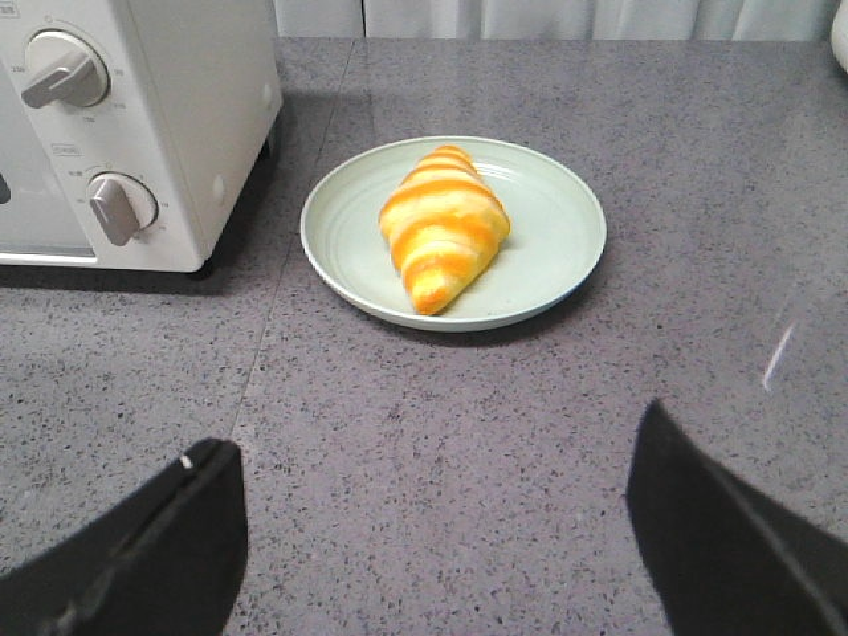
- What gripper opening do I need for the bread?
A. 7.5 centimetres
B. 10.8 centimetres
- A
